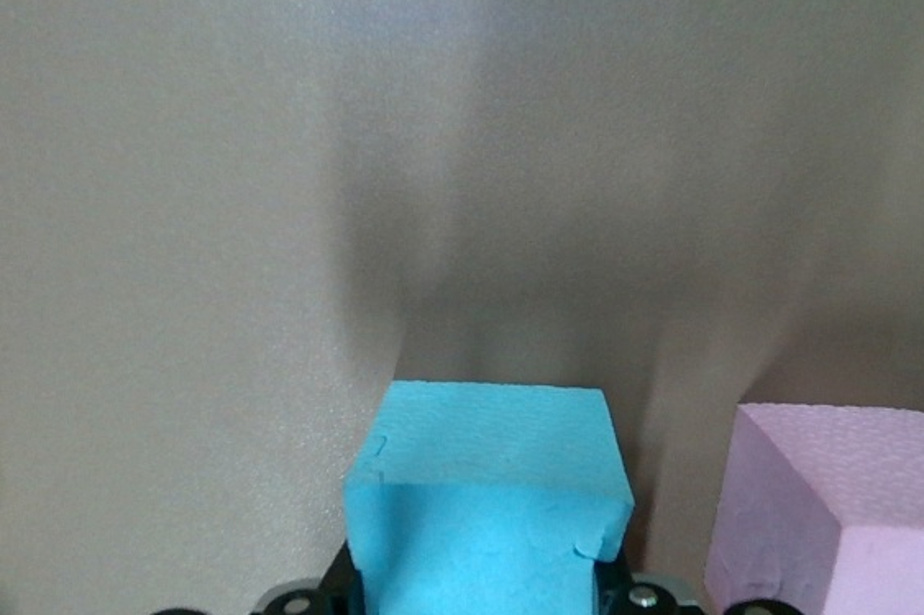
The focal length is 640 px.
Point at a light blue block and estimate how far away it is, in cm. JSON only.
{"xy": [489, 494], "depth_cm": 12.4}
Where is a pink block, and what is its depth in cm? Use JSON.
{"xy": [870, 519], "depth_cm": 13.3}
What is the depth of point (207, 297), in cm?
16.8
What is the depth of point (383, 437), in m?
0.142
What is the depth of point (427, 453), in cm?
13.6
